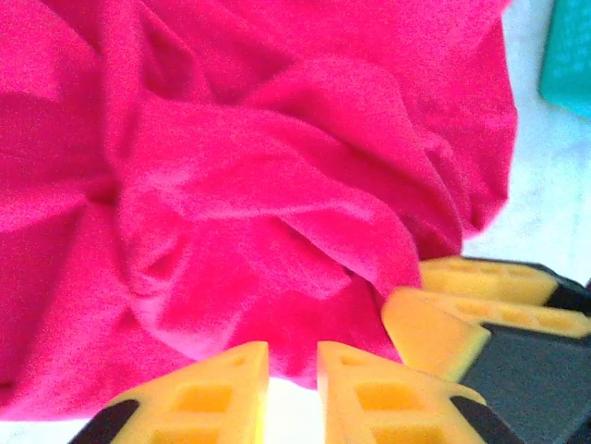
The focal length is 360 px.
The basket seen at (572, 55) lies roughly 34.2 cm from the fingertips.
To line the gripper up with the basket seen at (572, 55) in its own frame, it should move 22.6 cm to the right and 6.6 cm up.
